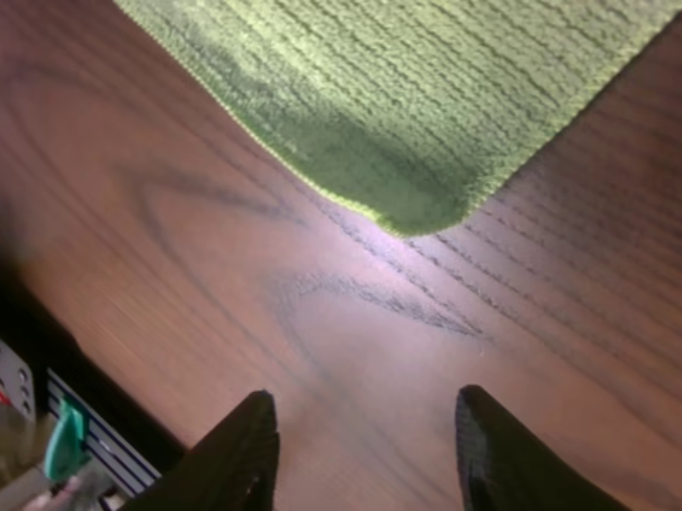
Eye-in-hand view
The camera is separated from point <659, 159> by 11.4 cm.
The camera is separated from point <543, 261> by 13.9 cm.
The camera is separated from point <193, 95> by 19.0 cm.
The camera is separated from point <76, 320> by 32.0 cm.
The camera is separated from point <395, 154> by 14.7 cm.
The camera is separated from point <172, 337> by 26.3 cm.
